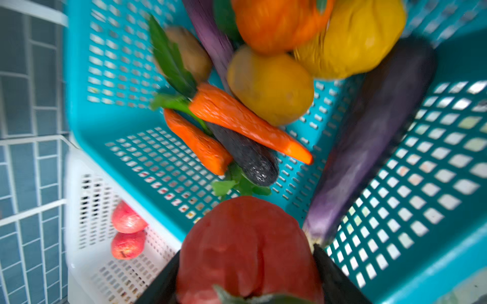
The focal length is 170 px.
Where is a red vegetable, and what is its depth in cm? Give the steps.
Position in the image: (247, 244)
Edges: (180, 250), (310, 250)
Span in the image = 310 - 180 = 130 px
True span ≈ 5.9 cm
Depth = focal length · true span / span in the image = 170 · 5.9 / 130 = 7.7 cm
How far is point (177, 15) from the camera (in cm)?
22.3
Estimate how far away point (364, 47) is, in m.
0.116
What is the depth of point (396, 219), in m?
0.122
